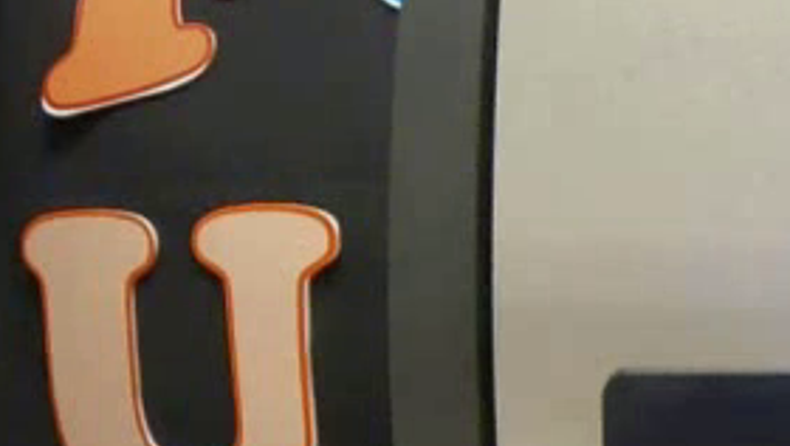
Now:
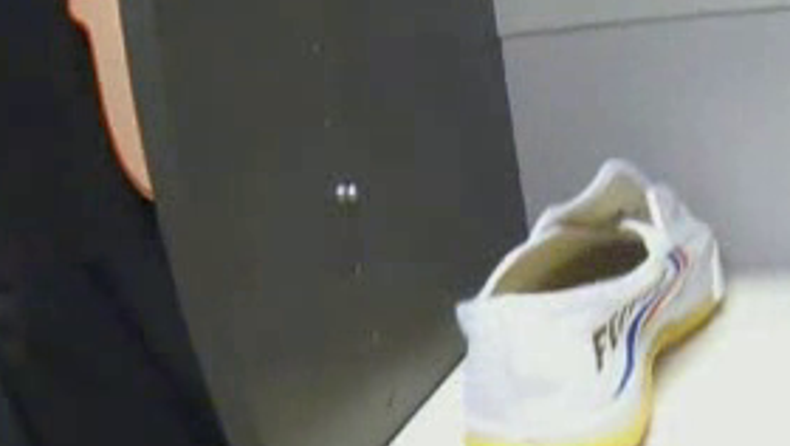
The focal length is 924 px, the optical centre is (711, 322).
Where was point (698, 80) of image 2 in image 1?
out of view
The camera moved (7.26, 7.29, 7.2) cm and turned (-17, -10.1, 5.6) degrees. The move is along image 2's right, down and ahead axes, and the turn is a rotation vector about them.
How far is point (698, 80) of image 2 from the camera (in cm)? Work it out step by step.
In image 1: out of view, so can't triangulate
Depth by eye ≈ 48.8 cm
